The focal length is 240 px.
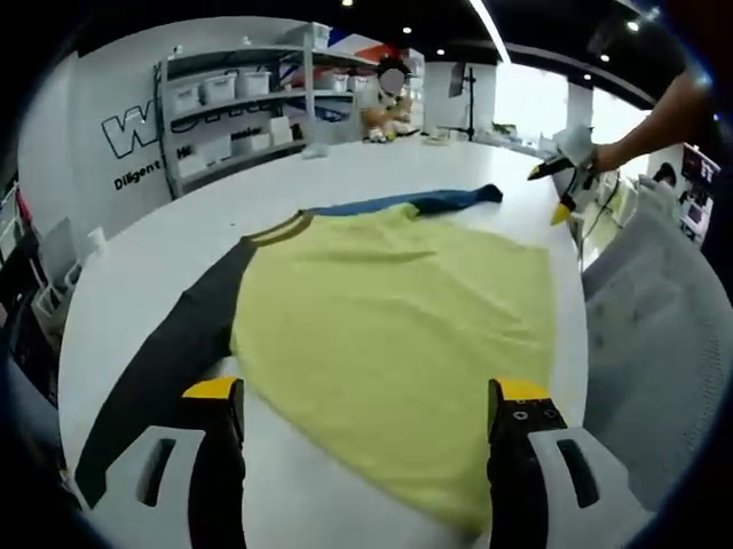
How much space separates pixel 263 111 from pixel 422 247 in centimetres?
299.0

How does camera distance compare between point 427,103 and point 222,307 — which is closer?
point 222,307

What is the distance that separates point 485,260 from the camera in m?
0.295

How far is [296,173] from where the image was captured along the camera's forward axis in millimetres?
721

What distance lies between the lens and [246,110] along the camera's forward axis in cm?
203.0

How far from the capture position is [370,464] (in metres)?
0.120

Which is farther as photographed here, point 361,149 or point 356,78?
point 356,78

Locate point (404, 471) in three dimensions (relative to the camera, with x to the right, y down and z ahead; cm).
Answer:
(2.1, 12.5, 11.4)

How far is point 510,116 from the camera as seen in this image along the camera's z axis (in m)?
3.892

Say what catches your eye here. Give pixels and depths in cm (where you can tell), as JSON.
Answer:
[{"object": "person", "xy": [391, 97]}, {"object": "grey chair", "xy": [653, 353]}, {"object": "white table", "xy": [344, 183], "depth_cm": 58.3}]

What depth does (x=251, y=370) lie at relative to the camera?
174mm

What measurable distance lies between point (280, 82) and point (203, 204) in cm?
276.3

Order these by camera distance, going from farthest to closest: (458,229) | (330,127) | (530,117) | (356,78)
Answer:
(530,117)
(356,78)
(330,127)
(458,229)

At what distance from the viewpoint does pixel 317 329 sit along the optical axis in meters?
0.212

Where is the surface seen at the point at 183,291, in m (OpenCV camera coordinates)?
(-0.255, 0.024, 0.259)

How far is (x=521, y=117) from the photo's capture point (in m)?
3.777

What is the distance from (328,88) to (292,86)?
1.524 feet

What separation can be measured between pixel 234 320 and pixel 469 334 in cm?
22.7
